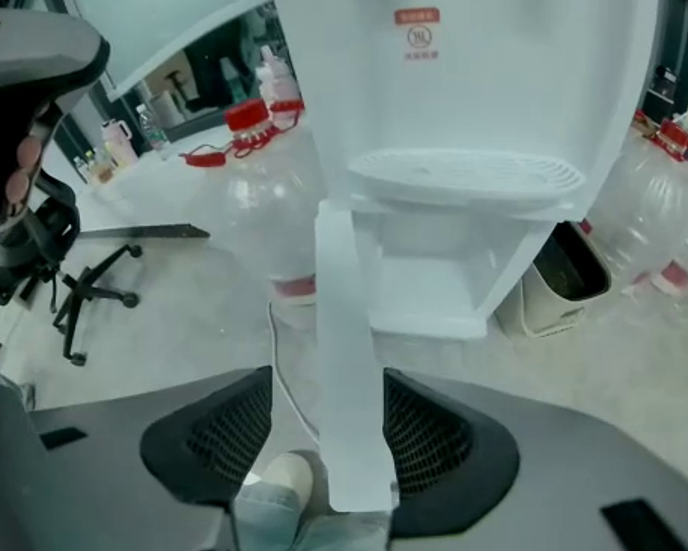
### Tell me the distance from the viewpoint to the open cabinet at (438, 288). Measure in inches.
approx. 21.4 inches

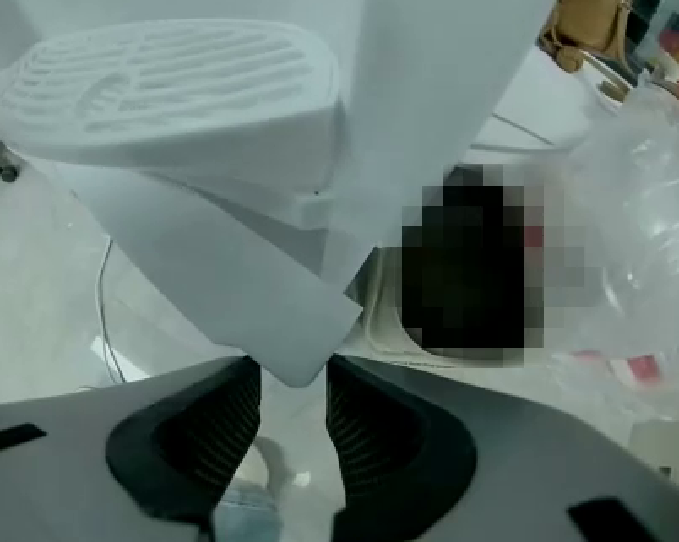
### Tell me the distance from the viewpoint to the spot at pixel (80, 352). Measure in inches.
approx. 15.2 inches

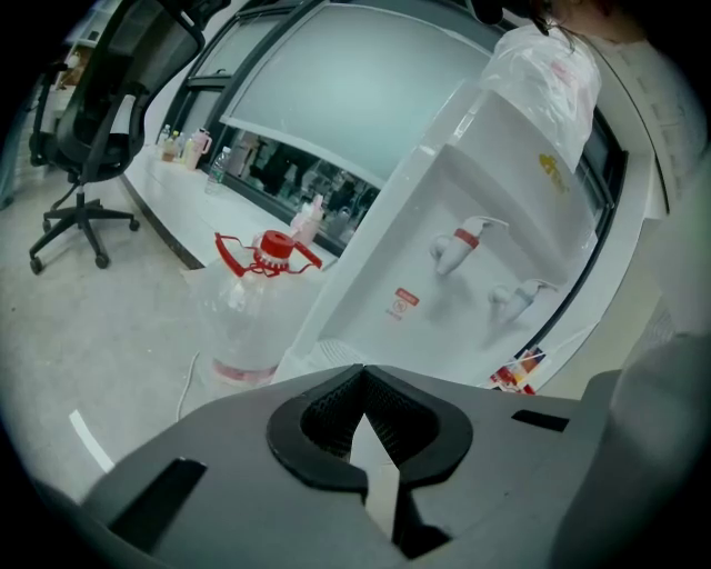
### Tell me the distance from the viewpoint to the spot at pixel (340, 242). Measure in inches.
approx. 36.8 inches

